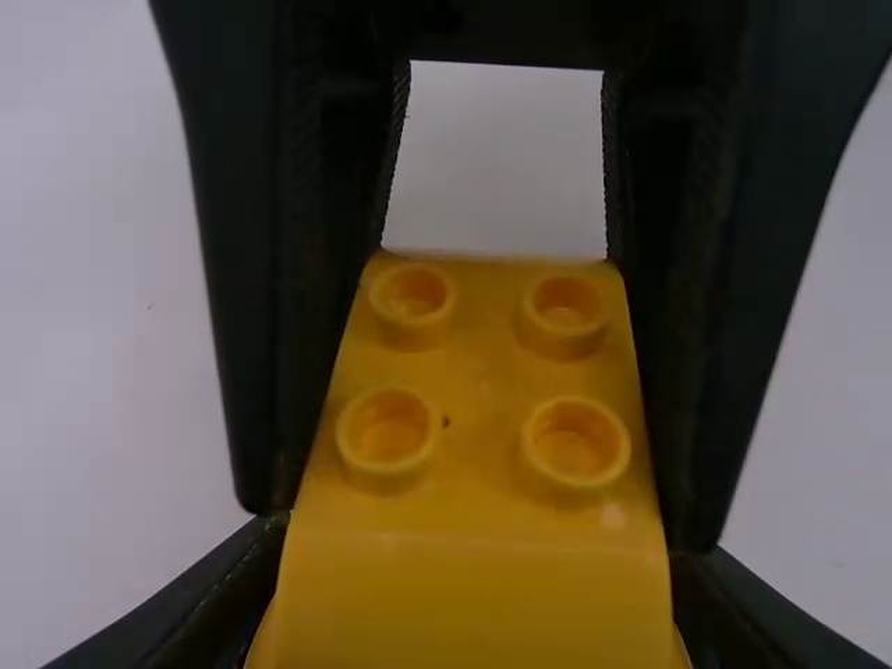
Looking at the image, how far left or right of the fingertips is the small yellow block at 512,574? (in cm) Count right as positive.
0.5
